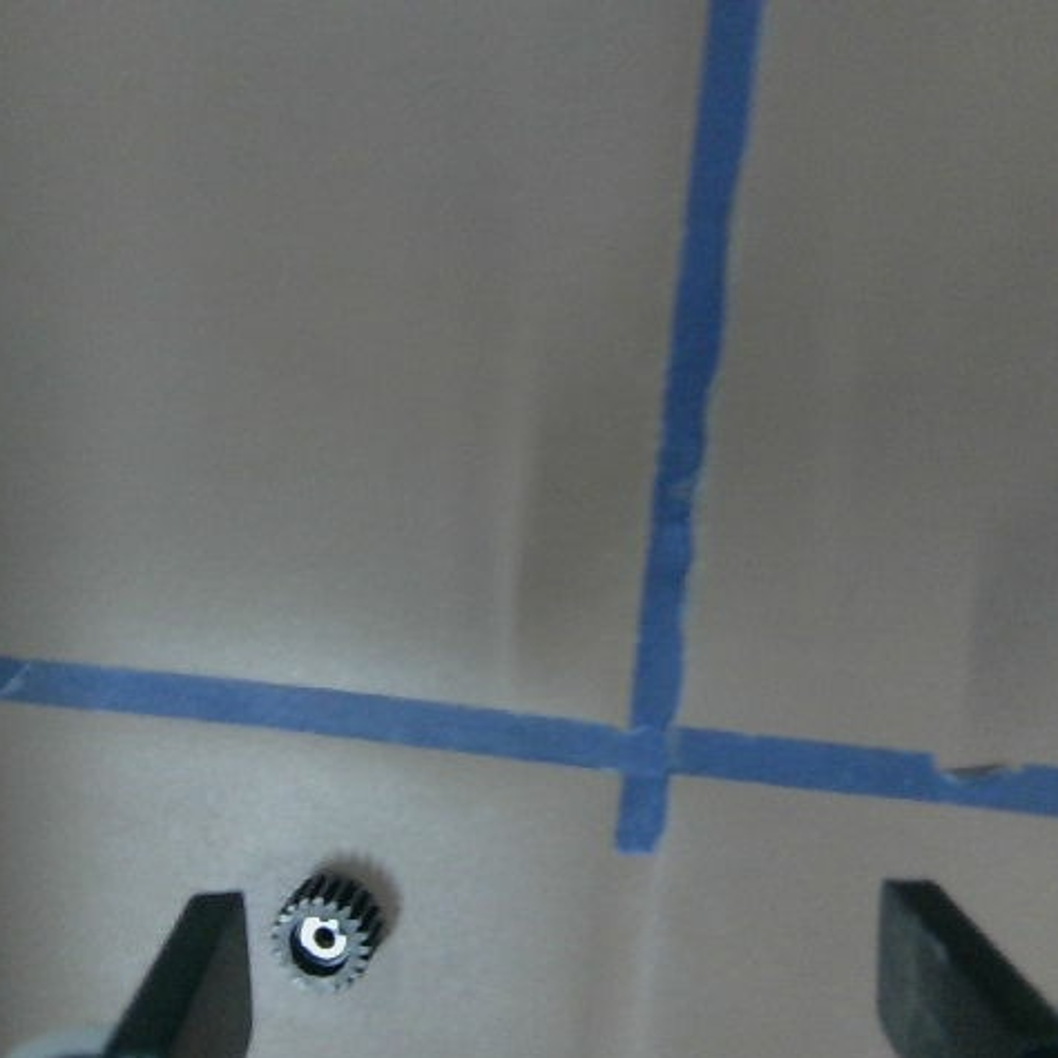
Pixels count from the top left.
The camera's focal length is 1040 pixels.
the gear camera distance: 0.221 metres
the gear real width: 0.021 metres
